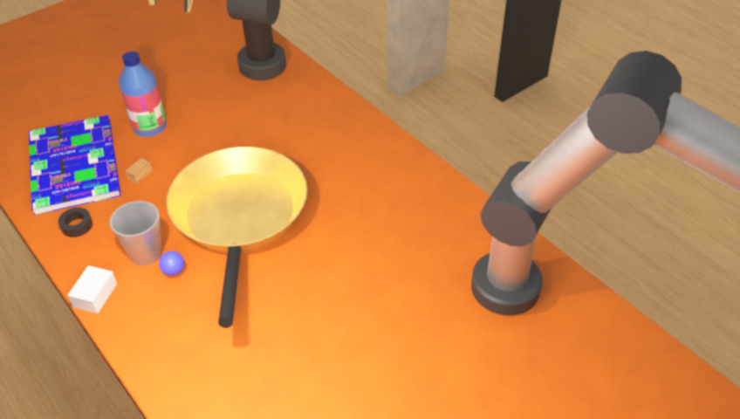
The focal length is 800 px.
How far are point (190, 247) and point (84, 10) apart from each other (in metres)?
0.815

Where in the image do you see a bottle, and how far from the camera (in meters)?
(141, 97), 1.475 meters

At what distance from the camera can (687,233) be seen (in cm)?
247.1

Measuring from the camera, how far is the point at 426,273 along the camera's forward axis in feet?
4.269

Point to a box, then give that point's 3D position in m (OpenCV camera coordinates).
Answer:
(92, 289), at (-0.432, 0.124, 1.245)

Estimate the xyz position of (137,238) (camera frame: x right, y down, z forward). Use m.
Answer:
(-0.366, 0.046, 1.257)

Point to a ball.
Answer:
[171, 263]

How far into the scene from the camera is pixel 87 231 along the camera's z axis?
1372 millimetres

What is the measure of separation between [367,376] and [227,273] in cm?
26.9

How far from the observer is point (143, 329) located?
1.232 meters

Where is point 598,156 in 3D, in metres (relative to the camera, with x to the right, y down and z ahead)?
(0.278, -0.064, 0.973)

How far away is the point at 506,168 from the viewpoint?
2.682 m

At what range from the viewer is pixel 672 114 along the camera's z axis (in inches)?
35.37

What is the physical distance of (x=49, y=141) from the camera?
1.514m

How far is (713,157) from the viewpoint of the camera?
0.905m

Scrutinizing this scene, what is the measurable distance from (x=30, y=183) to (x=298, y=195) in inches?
19.20

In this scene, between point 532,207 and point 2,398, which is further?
point 2,398

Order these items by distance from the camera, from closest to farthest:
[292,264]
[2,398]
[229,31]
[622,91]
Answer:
[622,91], [292,264], [229,31], [2,398]

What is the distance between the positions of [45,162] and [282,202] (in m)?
0.454
